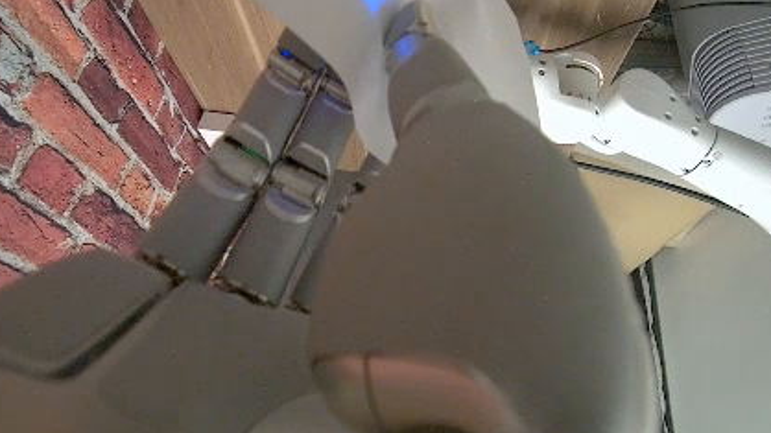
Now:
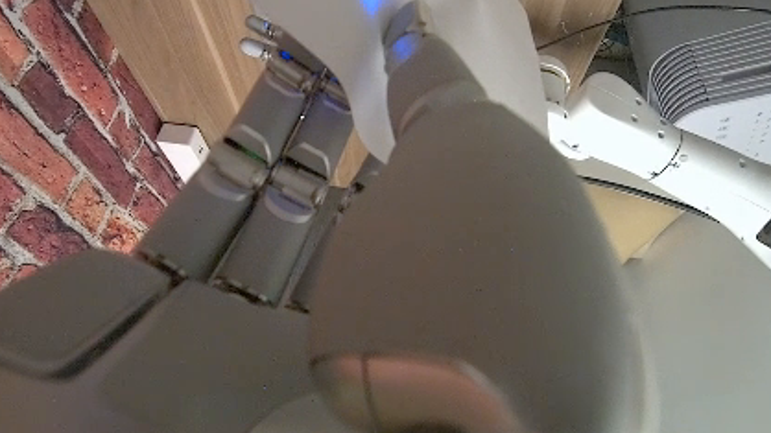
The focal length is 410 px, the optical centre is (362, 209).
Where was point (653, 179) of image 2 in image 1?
[686, 175]
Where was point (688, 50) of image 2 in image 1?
[736, 34]
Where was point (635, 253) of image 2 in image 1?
[667, 243]
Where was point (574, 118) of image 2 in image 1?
[606, 115]
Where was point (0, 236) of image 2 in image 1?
[65, 219]
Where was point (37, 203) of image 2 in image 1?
[95, 188]
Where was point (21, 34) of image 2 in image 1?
[80, 32]
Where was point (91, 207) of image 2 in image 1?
[141, 191]
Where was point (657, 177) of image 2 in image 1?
[689, 174]
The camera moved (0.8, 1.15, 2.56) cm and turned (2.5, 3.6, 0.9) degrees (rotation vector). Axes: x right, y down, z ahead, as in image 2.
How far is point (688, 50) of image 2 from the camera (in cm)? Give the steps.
In image 1: (736, 34)
Lens distortion: small, but non-square pixels can throw off triangulation
Estimated depth: about 99.8 cm
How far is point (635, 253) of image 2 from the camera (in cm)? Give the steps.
In image 1: (667, 243)
Lens distortion: small
With the camera's turn undone = (667, 243) rotated by (-2.5, -3.6, -0.9) degrees = (630, 255)
Parallax in x = 630 - 635 = -5 px, too small to triangulate
Estimated depth: about 179.7 cm
